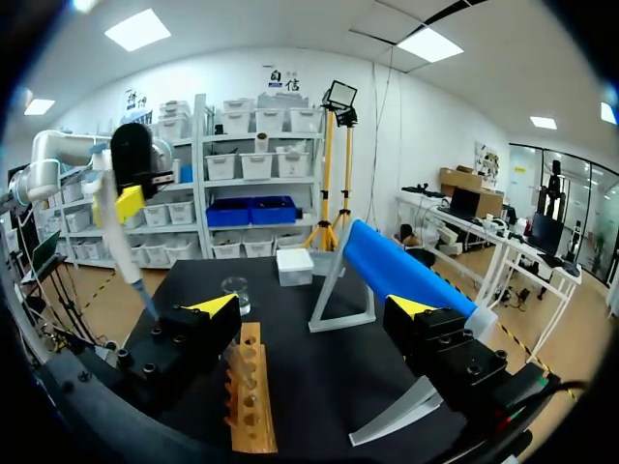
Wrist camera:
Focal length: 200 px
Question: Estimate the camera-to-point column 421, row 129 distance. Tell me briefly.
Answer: The depth is 2.51 meters.

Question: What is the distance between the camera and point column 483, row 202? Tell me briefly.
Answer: Maybe 2.21 meters.

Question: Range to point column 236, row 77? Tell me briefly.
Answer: I'd estimate 1.80 meters.

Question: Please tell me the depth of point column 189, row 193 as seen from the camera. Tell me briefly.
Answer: About 2.03 meters.

